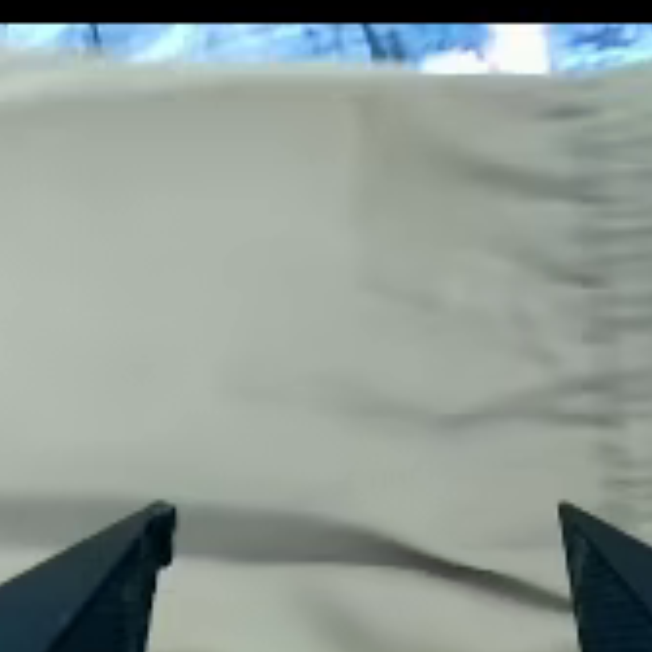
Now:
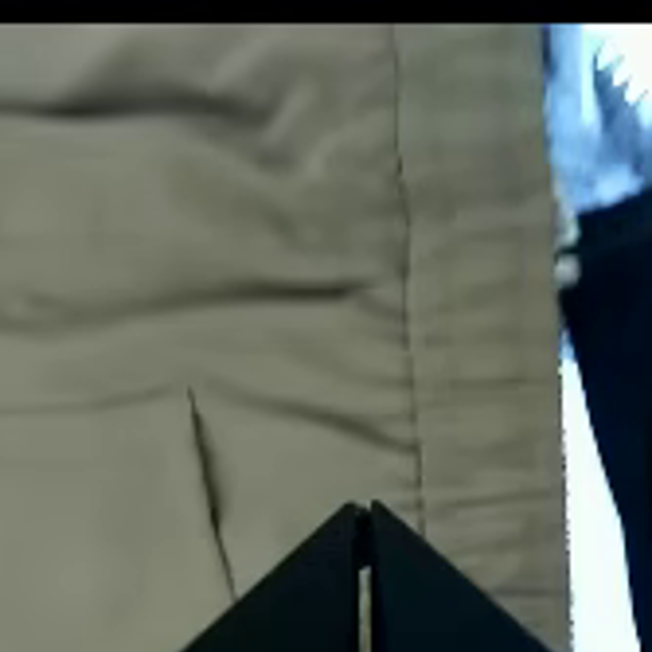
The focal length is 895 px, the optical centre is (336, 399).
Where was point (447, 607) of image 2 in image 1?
on the gripper
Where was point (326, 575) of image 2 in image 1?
on the gripper
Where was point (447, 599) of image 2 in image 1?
on the gripper
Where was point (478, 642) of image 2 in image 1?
on the gripper
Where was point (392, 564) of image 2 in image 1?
on the gripper
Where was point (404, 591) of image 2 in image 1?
on the gripper
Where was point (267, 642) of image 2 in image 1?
on the gripper
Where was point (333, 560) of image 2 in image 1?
on the gripper
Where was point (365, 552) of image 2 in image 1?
on the gripper
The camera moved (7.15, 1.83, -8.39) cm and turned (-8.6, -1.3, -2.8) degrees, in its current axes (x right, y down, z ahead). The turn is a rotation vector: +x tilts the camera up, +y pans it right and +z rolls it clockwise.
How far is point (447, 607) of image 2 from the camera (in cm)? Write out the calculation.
In image 1: it moves with the camera, so can't triangulate
Depth ≈ 14.2 cm
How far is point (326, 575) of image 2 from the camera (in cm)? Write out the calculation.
In image 1: it moves with the camera, so can't triangulate
Depth ≈ 15.4 cm
